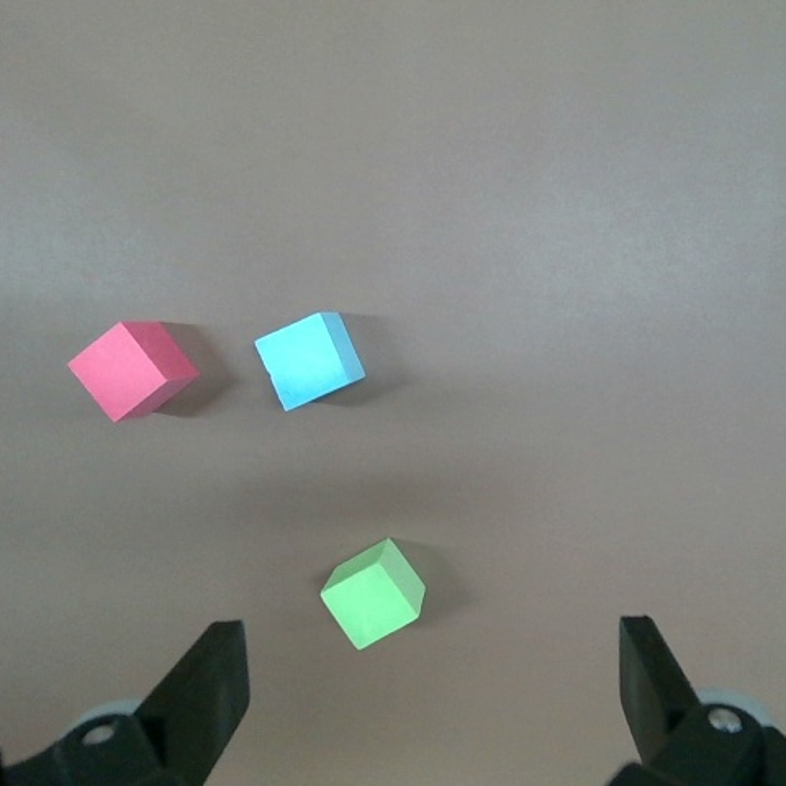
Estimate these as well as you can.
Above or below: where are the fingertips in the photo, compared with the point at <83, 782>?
Above.
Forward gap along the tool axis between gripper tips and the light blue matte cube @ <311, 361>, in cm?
34.1 cm.
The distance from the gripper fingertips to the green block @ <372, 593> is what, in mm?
376 mm.
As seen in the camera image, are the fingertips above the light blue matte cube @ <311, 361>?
No.
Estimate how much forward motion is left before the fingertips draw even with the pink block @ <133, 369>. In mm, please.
347 mm.
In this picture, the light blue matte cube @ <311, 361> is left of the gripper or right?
Left.
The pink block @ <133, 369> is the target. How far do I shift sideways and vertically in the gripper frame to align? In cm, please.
26.0 cm to the left, then 4.1 cm up.
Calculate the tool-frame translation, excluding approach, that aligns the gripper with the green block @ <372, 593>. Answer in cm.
7.2 cm to the left, then 14.3 cm down.
